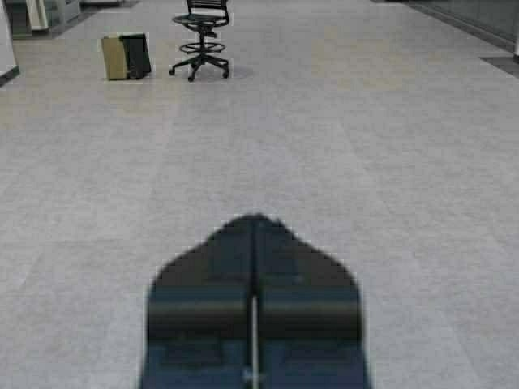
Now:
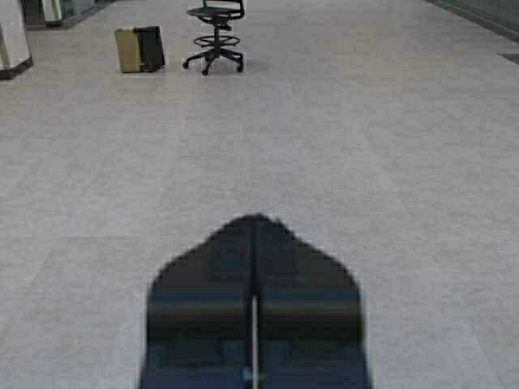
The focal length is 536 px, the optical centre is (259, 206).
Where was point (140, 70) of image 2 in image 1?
[127, 77]
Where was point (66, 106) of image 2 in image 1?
[53, 114]
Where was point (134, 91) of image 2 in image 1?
[120, 98]
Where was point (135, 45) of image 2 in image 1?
[121, 52]
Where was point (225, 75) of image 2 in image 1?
[211, 82]
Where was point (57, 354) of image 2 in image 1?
[48, 353]
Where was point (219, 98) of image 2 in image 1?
[205, 104]
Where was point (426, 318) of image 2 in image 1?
[406, 311]
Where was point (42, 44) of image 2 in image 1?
[29, 50]
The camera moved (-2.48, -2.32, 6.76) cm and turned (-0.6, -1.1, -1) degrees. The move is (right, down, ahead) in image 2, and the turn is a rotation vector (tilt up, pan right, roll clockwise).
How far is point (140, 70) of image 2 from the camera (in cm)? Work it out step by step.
Match in image 1: (127, 77)
Lens distortion: small
Without the rotation = (127, 77) rotated by (0.6, 1.1, 1) degrees = (140, 69)
Shift in y = 69 - 70 = -1 px, too small to triangulate
Depth ≈ 505.3 cm
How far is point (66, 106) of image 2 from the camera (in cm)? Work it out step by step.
Match in image 1: (53, 114)
Lens distortion: small
Without the rotation = (53, 114) rotated by (0.6, 1.1, 1) degrees = (66, 105)
Shift in y = 105 - 106 = -1 px, too small to triangulate
Depth ≈ 419.1 cm
